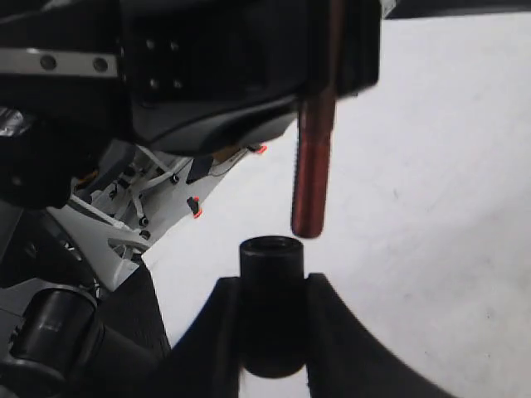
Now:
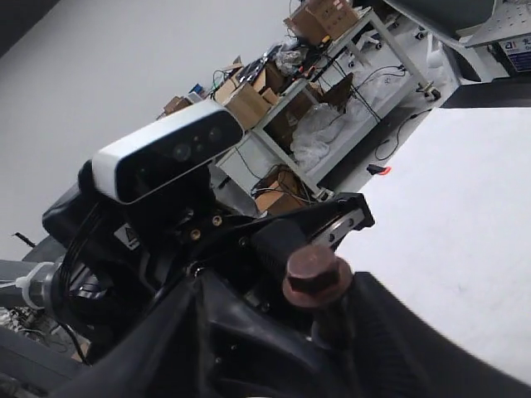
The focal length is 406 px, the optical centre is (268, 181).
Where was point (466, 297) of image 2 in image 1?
[402, 201]
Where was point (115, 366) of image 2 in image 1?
on the gripper
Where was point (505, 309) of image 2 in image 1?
[441, 210]
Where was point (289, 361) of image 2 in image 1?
moved
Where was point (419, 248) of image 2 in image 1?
[356, 158]
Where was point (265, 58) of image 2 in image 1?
out of view
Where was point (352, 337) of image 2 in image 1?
on the gripper
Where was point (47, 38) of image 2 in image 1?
out of view
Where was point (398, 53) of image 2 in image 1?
out of view
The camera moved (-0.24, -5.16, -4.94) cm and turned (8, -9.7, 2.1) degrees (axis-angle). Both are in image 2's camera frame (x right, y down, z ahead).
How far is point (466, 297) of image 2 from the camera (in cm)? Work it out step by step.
Match in image 1: (402, 201)
Lens distortion: small
Corrected for the turn = (402, 201) rotated by (-8, 9.7, -2.1) degrees = (489, 256)
Disparity in y = 256 - 297 = -41 px
Pixels from centre = 256 - 181 = 75 px
Depth = (focal length × move down - pixels from centre × move ahead) / disparity = (406 × (-5.16) - 75 × (-4.94)) / (-41) = (-2094.96 - (-370.5)) / (-41) = -1724.46 / (-41) = 42.1 cm
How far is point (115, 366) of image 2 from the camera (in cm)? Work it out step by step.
Match in image 1: it moves with the camera, so can't triangulate
Depth ≈ 7.7 cm
